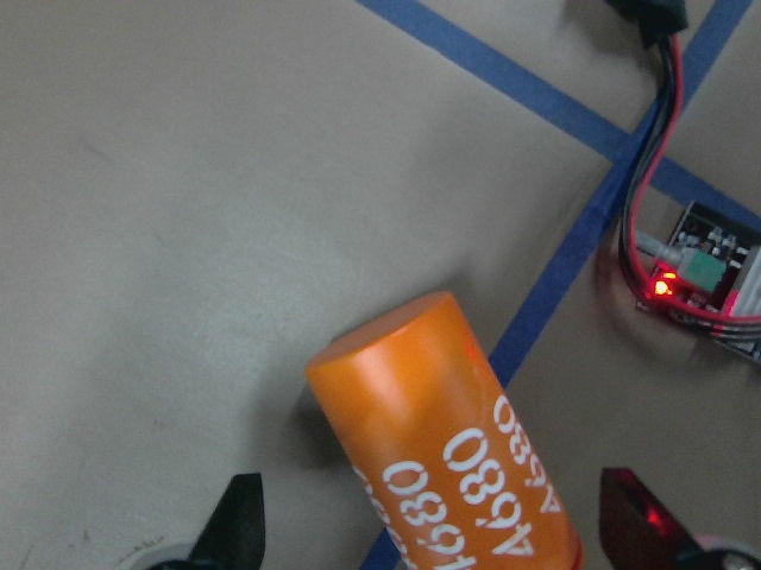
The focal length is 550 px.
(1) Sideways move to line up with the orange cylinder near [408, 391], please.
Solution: Left 0.6 centimeters
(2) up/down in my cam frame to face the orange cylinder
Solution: Up
